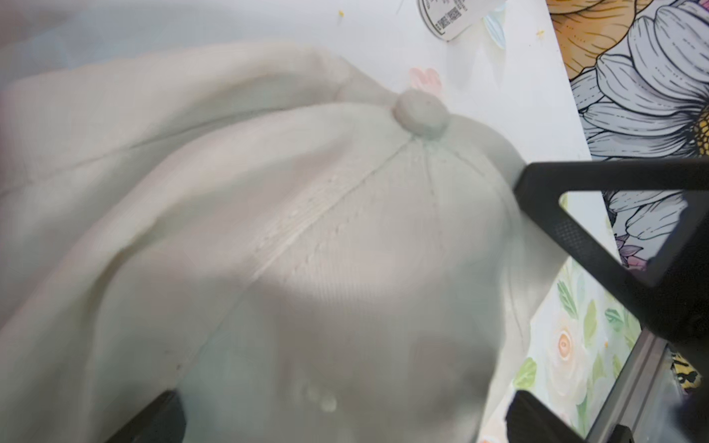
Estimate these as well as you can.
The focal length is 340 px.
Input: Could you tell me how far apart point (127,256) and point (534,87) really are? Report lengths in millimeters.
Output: around 415 mm
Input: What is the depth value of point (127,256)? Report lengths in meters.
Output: around 0.091 m
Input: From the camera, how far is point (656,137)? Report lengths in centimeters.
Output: around 44.5 cm
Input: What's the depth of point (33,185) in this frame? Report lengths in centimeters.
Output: around 9.4 cm
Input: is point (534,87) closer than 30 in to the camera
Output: yes
